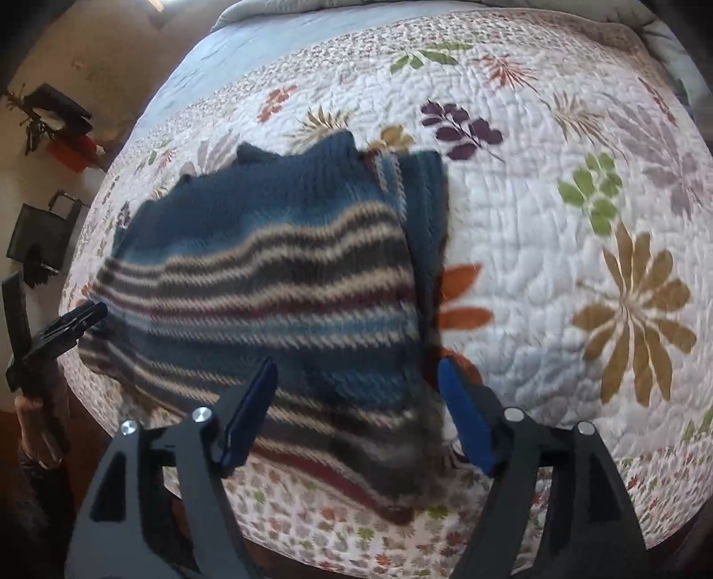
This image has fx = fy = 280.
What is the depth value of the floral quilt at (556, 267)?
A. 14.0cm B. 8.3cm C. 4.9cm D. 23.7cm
A. 14.0cm

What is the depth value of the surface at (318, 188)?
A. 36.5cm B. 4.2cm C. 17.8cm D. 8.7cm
C. 17.8cm

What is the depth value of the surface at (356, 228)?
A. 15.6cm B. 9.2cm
A. 15.6cm

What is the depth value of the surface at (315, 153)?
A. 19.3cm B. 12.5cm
A. 19.3cm

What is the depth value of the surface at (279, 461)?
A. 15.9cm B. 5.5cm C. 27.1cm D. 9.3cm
A. 15.9cm

